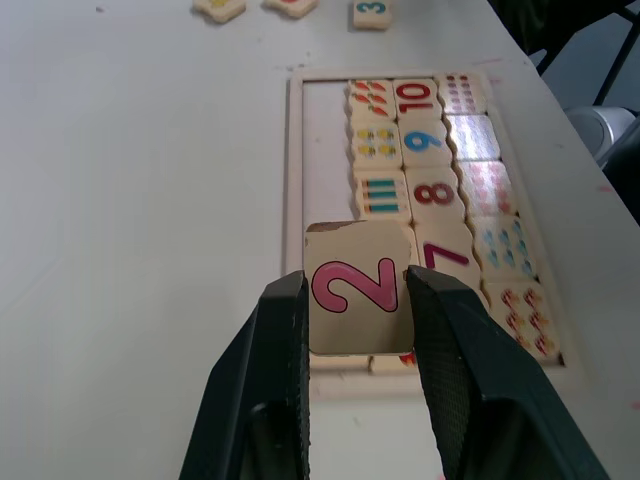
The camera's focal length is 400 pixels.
pixel (435,58) z distance from camera: 0.272 meters
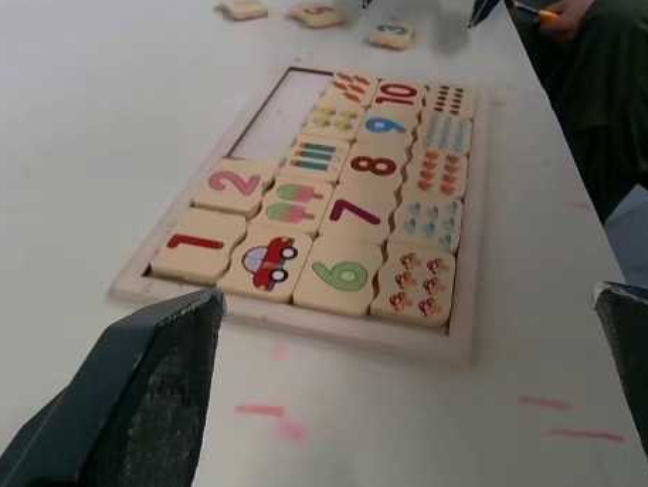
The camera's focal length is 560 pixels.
pixel (479,294) z distance from camera: 0.209 meters
